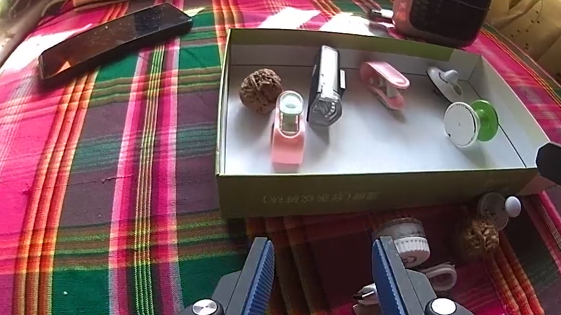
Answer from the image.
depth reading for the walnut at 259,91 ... 192 millimeters
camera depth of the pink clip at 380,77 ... 238 millimeters
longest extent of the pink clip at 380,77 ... 42 millimeters
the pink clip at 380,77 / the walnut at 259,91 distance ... 98 millimeters
